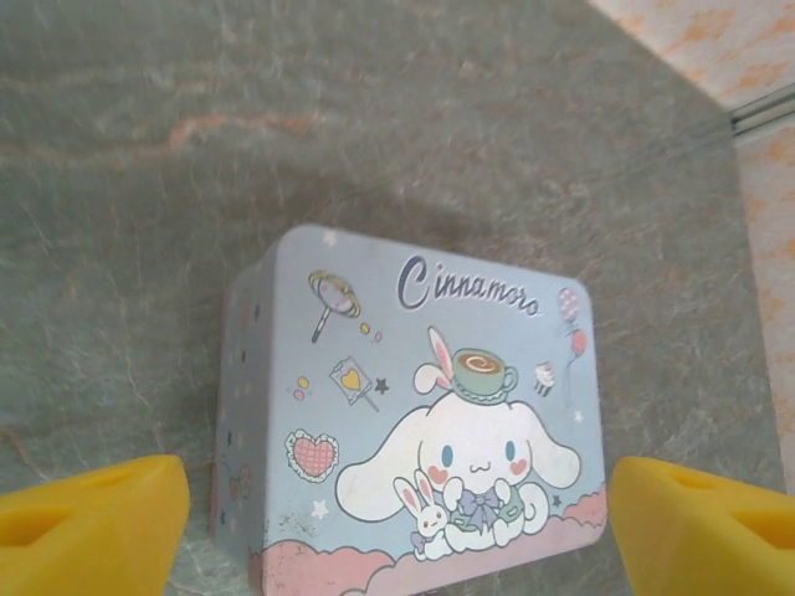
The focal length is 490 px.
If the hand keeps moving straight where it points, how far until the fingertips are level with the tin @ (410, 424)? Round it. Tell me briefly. Roughly 3 in ahead of the tips.
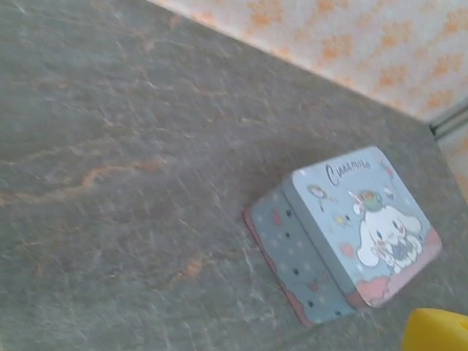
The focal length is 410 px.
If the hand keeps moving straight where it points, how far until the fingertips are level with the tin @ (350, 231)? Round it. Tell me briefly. Roughly 9 in ahead of the tips.
